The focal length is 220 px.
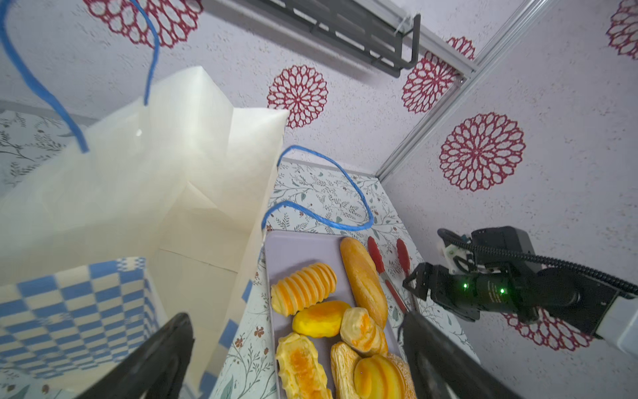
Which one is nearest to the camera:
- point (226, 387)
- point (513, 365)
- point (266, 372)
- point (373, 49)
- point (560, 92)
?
point (226, 387)

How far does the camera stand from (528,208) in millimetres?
535

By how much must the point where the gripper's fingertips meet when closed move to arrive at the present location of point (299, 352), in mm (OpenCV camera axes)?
(0, 172, 249)

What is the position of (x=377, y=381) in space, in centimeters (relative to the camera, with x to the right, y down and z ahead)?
(11.4, 24.9, 32.3)

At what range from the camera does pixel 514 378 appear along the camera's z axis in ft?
1.752

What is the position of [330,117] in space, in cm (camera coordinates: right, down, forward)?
(9.0, -22.8, 67.6)

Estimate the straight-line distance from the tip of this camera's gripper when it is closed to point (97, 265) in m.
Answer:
0.109

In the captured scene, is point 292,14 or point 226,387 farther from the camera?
point 292,14

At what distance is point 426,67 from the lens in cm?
62.3

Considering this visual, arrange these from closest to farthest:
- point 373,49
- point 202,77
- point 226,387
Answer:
point 202,77
point 226,387
point 373,49

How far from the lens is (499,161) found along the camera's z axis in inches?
23.18

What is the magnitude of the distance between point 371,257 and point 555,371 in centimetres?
44.0

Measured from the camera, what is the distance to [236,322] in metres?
0.130

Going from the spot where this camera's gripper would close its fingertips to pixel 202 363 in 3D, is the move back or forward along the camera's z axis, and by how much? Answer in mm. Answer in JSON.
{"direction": "back", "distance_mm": 21}

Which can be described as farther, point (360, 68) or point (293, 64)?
point (360, 68)

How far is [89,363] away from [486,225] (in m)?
0.813

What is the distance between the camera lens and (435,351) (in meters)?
0.069

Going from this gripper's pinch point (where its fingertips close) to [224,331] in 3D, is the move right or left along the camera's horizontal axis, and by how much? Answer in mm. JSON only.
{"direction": "left", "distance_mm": 30}

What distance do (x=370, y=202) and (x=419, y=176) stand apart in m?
0.210

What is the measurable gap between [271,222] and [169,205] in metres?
0.220

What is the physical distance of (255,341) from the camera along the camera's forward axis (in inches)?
14.43

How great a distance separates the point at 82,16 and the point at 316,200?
58.6 cm

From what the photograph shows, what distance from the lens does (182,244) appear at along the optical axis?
1.345ft

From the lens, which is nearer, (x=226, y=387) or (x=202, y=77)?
(x=202, y=77)

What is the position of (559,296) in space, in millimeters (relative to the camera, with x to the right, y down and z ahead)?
(317, 112, 272)

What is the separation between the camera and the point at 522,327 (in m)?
0.528

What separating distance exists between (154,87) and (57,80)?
43.5 cm
